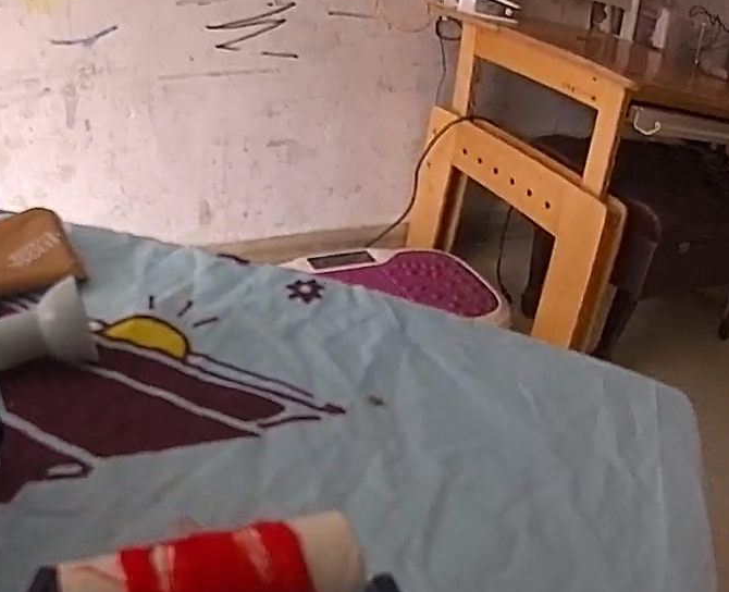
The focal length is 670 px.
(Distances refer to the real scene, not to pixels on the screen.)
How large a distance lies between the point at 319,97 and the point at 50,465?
5.059ft

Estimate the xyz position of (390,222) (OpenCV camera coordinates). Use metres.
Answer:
(0.077, -0.210, 1.922)

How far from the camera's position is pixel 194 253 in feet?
1.040

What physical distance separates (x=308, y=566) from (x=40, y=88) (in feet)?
4.777

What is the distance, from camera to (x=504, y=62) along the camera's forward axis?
152.0 cm

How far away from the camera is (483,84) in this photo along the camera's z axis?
1.719m

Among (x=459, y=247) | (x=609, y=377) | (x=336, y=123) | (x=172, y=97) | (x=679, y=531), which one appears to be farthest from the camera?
(x=459, y=247)

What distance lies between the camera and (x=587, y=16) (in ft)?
6.129

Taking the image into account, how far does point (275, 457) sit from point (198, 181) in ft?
4.810

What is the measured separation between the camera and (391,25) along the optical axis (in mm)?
1620

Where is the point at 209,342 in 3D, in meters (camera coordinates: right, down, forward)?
(-0.061, 0.018, 0.260)

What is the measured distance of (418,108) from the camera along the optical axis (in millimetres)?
1776

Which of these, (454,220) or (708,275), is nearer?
(708,275)

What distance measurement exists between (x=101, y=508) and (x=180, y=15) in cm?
141.0

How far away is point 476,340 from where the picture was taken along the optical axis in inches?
11.32

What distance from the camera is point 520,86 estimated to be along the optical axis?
5.801 ft

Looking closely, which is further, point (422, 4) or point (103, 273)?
point (422, 4)

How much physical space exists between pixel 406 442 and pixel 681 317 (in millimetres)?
2010

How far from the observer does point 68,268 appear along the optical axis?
0.277m

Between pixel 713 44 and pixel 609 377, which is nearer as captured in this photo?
pixel 609 377

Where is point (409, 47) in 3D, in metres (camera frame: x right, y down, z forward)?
(0.141, -0.648, 1.671)

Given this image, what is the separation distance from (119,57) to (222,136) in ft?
1.051

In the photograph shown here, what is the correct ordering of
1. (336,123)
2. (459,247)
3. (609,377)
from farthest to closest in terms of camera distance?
(459,247), (336,123), (609,377)
